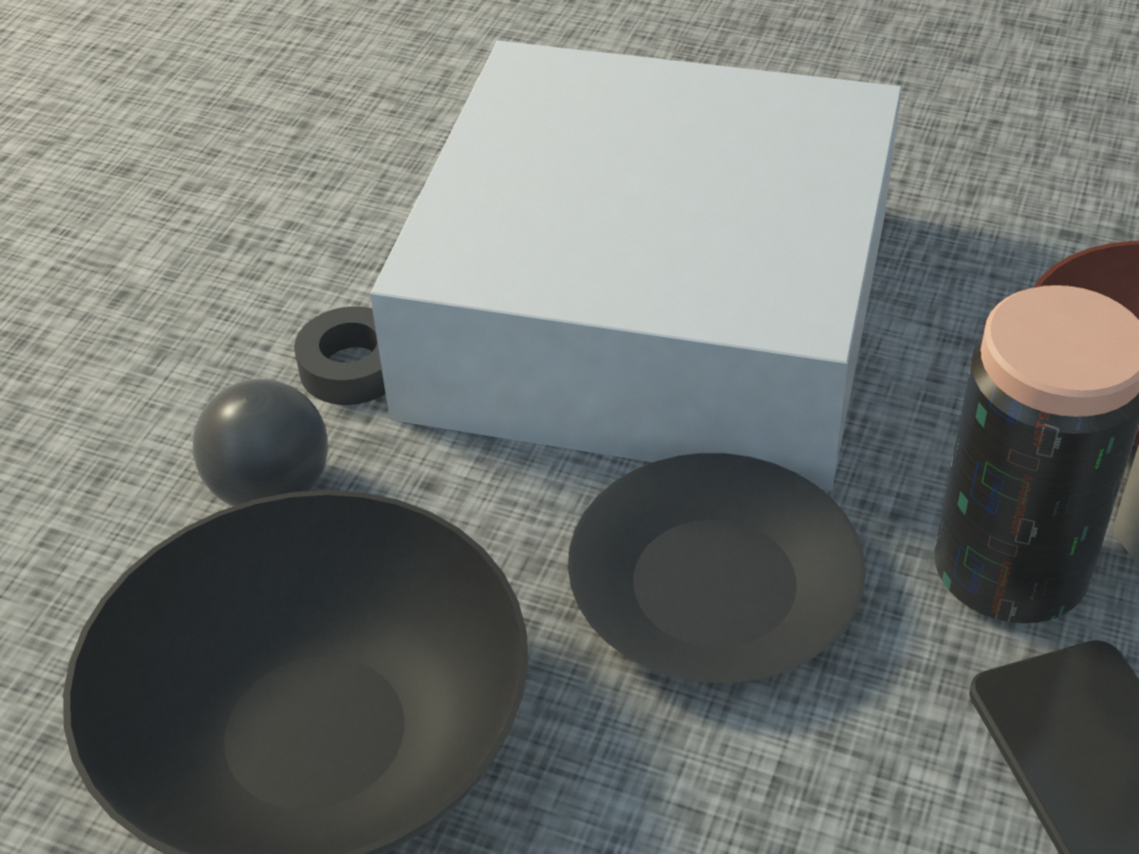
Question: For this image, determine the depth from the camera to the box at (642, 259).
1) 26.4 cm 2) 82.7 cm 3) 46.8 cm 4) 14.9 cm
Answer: 2) 82.7 cm

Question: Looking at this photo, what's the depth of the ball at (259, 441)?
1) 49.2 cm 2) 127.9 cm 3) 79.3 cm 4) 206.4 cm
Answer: 3) 79.3 cm

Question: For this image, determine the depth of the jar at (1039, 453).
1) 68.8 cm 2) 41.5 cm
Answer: 1) 68.8 cm

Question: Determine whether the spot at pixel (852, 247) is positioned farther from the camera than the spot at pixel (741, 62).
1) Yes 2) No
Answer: 2) No

